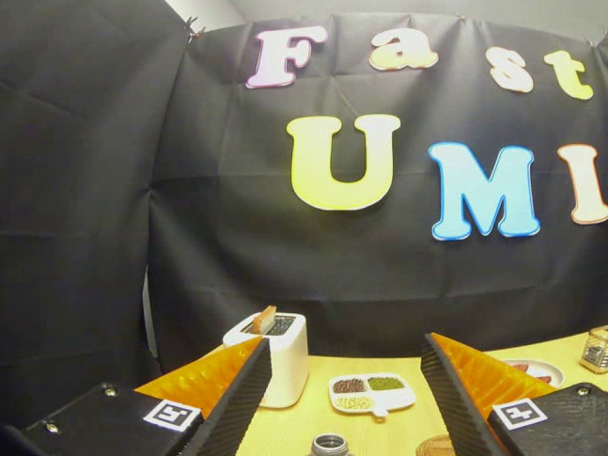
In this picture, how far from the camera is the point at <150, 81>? 86.6 centimetres
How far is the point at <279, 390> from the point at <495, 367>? 42.8 centimetres
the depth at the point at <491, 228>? 73.1 centimetres
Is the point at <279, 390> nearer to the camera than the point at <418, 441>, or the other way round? The point at <418, 441>
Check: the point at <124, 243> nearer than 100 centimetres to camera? Yep
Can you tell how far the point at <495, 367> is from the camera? 9.9 centimetres
